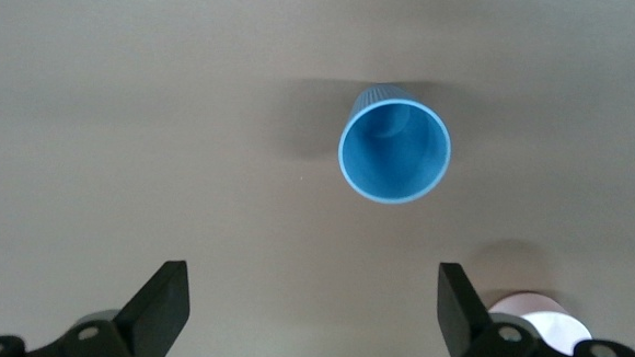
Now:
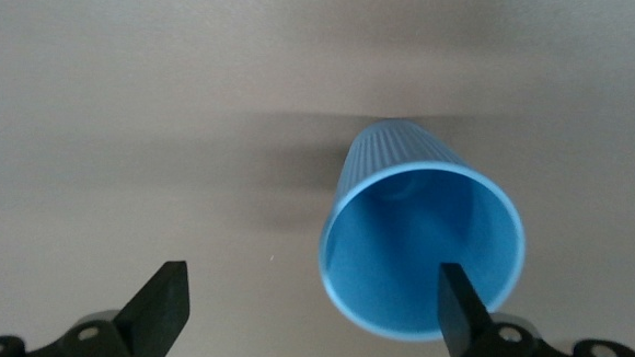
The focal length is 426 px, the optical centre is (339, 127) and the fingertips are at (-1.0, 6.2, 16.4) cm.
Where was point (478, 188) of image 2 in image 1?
[430, 120]
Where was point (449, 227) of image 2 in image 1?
[415, 149]
